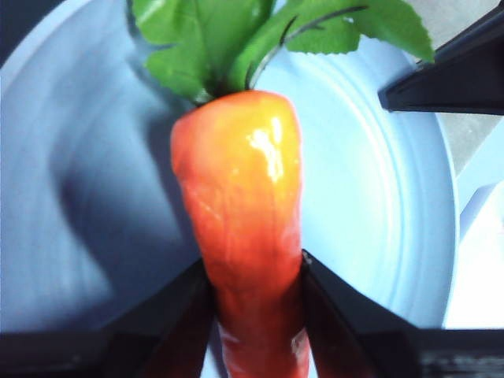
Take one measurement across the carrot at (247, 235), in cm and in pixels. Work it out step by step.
Physical size ≈ 3.0 cm
Endpoints: (196, 237), (300, 233)
Apparent size = √((300 − 196)² + (237 − 233)²) = 104 px
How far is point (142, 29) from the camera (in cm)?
11.0
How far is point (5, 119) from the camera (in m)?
0.101
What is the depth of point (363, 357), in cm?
7.4
